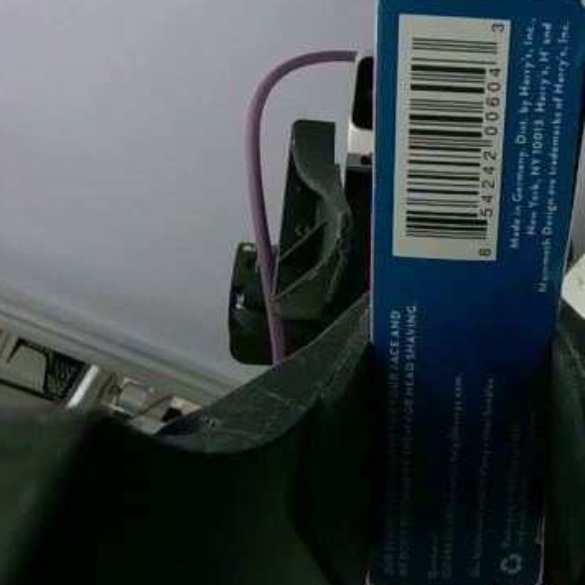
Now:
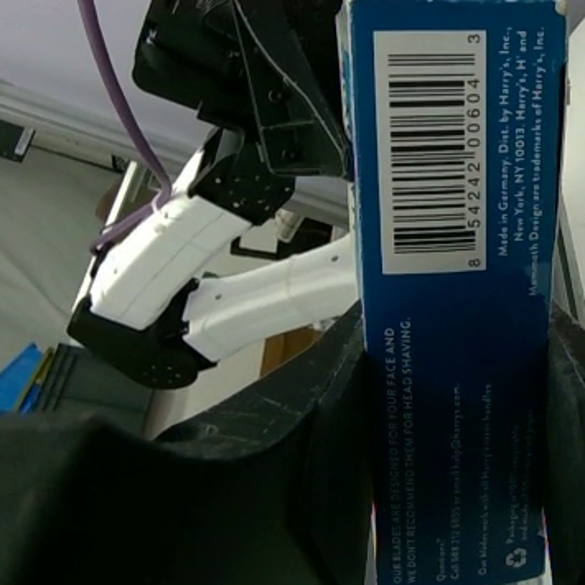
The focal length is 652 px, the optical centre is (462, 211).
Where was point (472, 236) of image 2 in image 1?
moved
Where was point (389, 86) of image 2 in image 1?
moved
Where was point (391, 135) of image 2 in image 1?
moved
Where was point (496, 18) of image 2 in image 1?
moved
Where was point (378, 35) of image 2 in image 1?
moved
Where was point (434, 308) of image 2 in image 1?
moved
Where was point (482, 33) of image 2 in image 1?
moved
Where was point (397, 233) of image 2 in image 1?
moved
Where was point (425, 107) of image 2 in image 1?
moved
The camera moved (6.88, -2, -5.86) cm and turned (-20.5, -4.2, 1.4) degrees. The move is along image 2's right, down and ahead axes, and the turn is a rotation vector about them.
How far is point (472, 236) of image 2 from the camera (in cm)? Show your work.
Same point in image 1: it moved, so can't triangulate
Depth by eye ≈ 10.6 cm
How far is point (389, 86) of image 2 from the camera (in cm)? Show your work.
Same point in image 1: it moved, so can't triangulate
Depth by eye ≈ 9.8 cm
